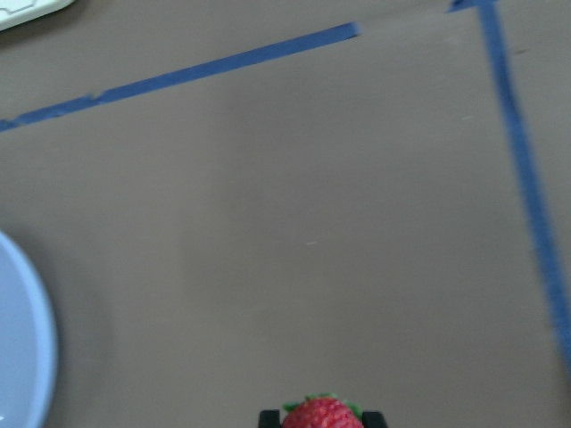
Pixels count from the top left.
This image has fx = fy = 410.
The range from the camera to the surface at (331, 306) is 0.24m.
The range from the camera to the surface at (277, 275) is 0.25m.
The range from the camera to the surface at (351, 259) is 0.24m.
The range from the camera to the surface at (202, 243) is 0.26m.
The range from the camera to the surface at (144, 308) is 0.27m.
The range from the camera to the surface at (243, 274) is 0.26m.
